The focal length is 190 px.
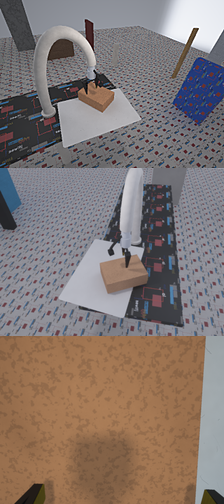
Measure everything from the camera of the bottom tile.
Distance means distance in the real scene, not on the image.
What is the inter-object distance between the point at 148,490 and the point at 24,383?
105 mm

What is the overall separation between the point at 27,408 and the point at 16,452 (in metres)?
0.030

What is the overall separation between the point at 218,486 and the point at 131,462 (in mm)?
176

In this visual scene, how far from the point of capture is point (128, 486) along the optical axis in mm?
127

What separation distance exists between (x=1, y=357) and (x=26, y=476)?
2.94 inches

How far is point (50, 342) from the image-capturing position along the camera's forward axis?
0.094 m

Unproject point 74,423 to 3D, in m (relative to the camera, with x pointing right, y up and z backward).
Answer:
(-0.022, -0.002, -0.110)

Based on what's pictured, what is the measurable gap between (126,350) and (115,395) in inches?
0.97

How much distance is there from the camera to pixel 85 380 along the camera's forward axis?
0.334ft

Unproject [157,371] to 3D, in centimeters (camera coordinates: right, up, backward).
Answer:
(2.5, 2.6, -10.2)

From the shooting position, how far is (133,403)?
0.108 meters

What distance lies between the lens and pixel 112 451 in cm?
11.7

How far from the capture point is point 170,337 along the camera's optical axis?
0.097m

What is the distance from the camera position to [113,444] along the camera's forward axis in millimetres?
116

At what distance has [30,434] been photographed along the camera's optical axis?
4.36 inches

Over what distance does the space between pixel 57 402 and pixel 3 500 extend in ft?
0.270

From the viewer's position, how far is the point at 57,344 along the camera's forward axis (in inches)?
3.74

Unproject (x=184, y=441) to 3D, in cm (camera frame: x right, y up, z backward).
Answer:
(4.5, -1.3, -11.8)
